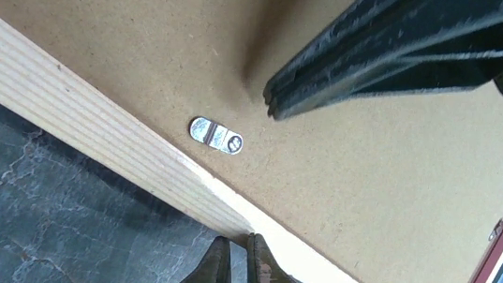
Q: How far is it from the fingertips to the small metal clip at (214, 135) (centimeters)? Just the number.
A: 4.1
